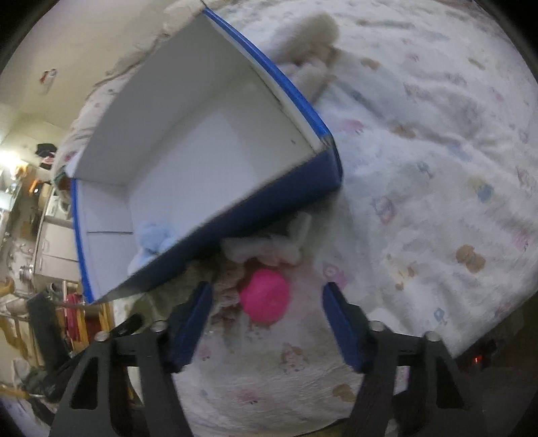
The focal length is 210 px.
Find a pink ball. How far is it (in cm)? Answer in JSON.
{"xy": [266, 296], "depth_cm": 16.4}
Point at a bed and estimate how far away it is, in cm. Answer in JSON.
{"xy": [437, 188], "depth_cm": 13.2}
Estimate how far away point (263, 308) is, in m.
0.164
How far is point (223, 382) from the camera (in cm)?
18.8
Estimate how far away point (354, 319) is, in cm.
7.7
